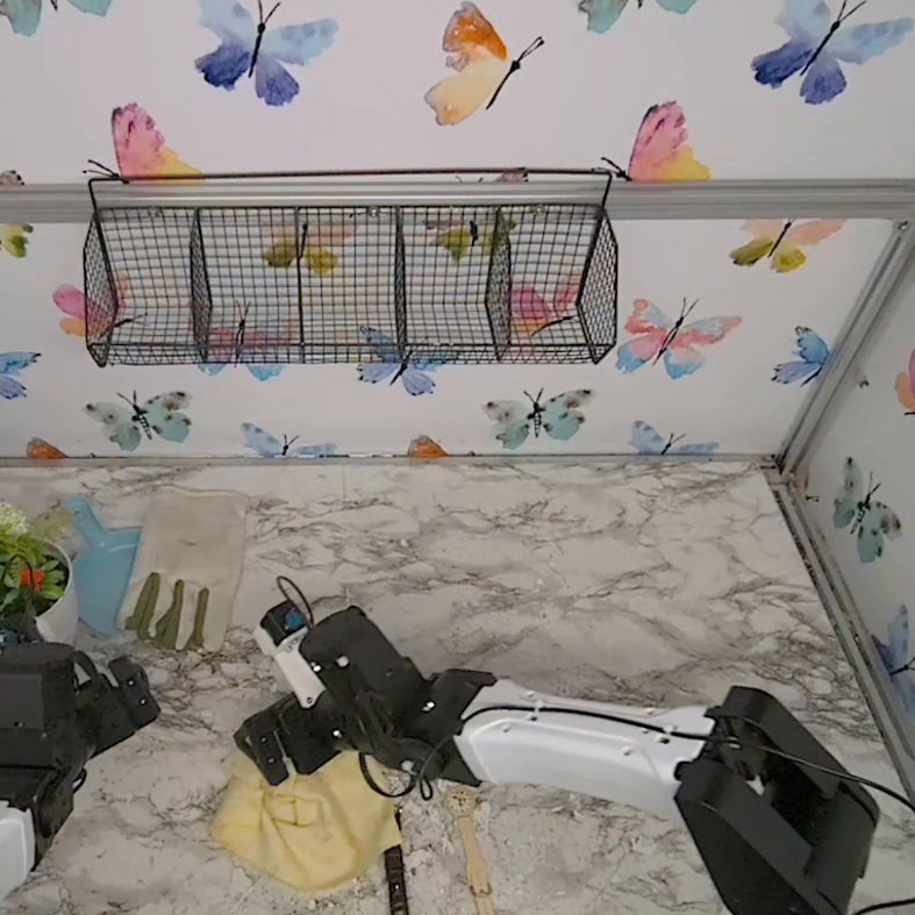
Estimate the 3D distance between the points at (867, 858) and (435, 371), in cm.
79.7
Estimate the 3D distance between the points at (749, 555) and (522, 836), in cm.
50.6
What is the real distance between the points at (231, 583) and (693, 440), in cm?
69.1
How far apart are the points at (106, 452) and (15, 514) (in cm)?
32.6
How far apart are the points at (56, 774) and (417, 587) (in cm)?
55.1
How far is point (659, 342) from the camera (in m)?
1.131
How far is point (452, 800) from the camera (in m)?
0.920
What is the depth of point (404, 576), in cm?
111.0
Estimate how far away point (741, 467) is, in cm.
123.1
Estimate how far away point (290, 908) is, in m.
0.853
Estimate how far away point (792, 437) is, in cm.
122.3
